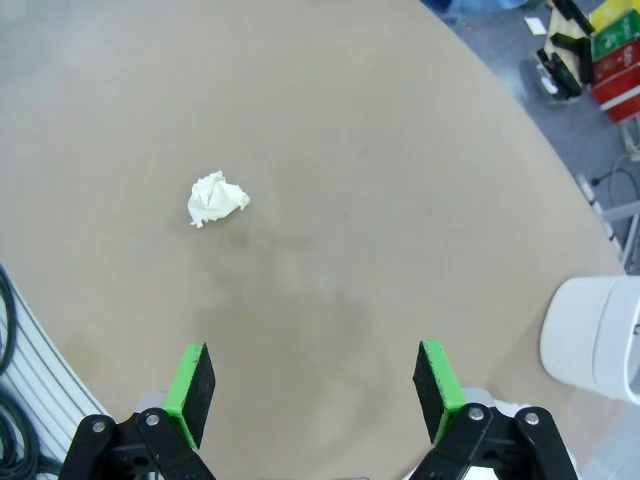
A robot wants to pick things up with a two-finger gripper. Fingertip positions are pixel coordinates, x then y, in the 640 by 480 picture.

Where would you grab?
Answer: [[203, 168], [228, 228]]

